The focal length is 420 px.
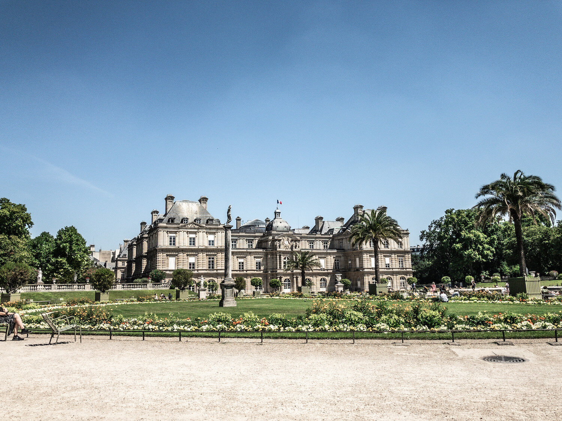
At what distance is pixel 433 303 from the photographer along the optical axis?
22.0 m

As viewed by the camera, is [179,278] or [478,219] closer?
[478,219]

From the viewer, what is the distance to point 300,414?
6.60m

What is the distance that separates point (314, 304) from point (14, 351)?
11.1 m

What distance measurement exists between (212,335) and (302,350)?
392cm

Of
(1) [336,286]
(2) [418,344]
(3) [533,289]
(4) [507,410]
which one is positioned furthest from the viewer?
(1) [336,286]

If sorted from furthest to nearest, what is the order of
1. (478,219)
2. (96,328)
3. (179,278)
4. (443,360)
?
(179,278) → (478,219) → (96,328) → (443,360)

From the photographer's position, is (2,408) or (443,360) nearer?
(2,408)

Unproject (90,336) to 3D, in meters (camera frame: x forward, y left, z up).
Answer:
(15.30, 6.94, -4.58)

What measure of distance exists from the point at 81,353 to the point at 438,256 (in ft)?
222

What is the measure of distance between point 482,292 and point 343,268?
139ft

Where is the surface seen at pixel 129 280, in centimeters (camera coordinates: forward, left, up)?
(7331, 2645, -1220)

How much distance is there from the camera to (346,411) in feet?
22.0

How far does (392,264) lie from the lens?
2832 inches

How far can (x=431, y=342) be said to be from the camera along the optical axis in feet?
44.0

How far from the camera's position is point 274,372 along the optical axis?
30.8ft

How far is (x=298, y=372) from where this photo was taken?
942cm

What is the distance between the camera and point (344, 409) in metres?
6.82

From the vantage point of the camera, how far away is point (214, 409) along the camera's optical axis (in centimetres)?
684

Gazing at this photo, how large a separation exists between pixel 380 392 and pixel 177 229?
57764mm

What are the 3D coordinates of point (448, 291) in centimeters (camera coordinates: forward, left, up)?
(4162, -1657, -800)

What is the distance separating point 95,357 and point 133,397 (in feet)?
14.5

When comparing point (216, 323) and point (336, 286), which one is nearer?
point (216, 323)
